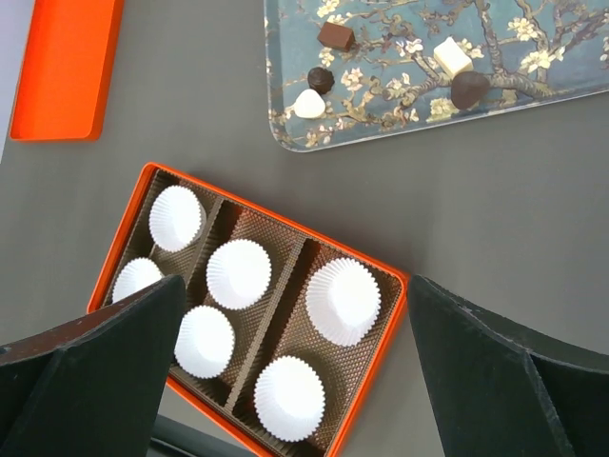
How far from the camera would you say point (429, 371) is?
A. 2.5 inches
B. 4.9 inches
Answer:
B
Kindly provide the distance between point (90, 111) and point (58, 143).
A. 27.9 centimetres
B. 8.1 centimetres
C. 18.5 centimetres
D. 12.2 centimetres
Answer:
B
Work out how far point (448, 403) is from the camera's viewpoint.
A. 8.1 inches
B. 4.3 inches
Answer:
B
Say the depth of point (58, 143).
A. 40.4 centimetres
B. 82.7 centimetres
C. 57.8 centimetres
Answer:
C
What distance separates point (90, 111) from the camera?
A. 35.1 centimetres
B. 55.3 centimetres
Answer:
B
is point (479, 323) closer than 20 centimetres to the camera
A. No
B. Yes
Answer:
B
